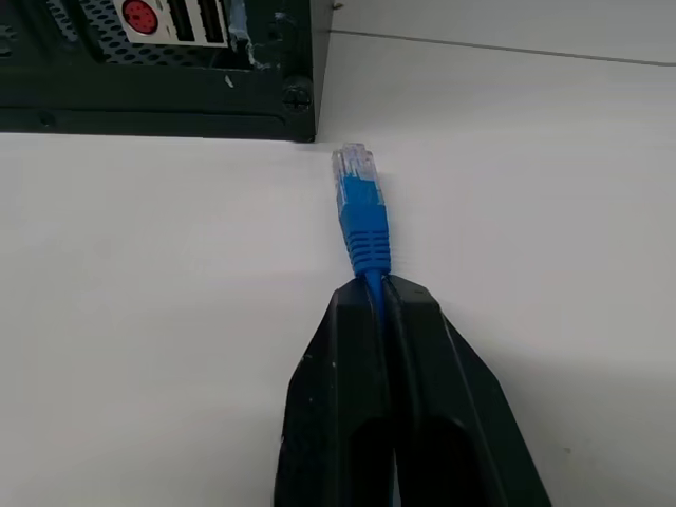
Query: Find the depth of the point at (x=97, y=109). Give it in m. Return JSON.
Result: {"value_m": 0.143}
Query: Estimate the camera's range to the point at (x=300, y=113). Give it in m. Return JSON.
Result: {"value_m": 0.137}
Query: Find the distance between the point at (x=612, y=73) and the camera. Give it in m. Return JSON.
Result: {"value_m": 0.170}
